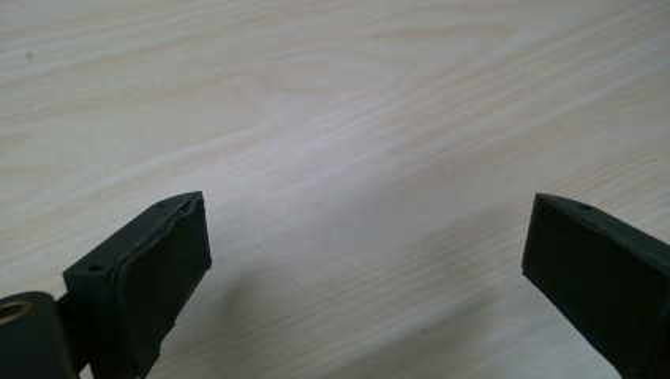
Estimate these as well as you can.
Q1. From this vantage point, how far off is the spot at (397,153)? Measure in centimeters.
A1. Around 13.0 cm.

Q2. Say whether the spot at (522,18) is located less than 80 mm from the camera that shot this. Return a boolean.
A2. False

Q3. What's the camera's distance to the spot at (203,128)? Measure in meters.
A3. It's roughly 0.134 m from the lens.

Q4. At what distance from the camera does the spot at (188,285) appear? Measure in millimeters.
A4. 81 mm or so.

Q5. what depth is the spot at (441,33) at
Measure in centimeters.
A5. That's 15.9 cm.

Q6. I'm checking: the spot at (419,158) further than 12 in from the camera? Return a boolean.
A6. False

